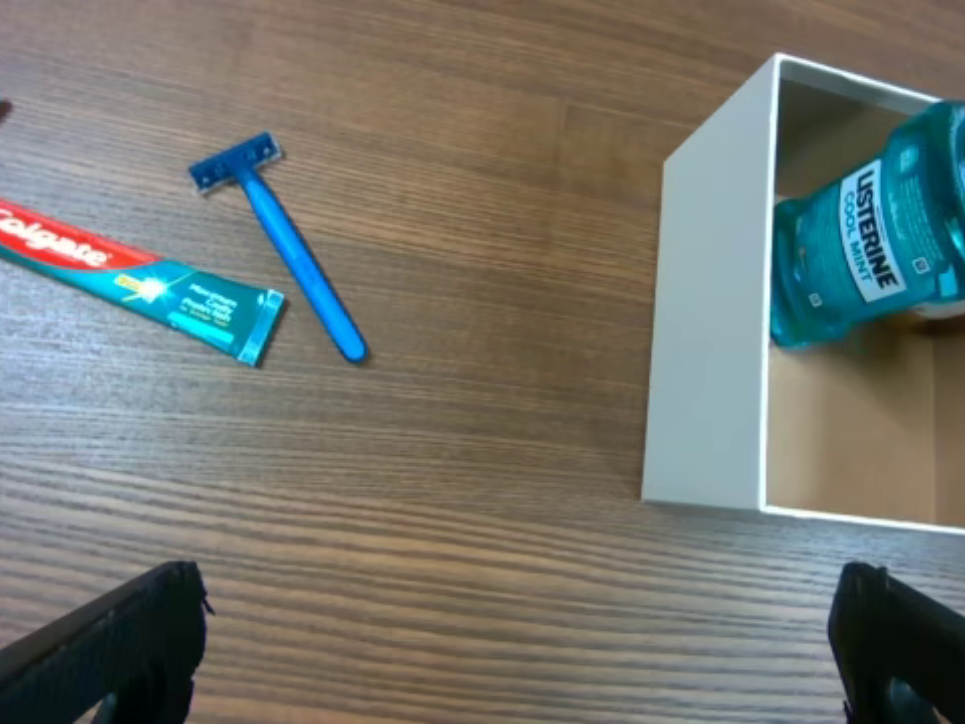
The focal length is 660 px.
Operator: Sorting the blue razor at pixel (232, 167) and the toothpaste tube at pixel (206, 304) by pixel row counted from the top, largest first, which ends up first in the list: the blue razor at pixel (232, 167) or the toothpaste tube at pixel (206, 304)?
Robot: the toothpaste tube
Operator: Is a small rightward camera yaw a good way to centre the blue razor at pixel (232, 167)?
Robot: no
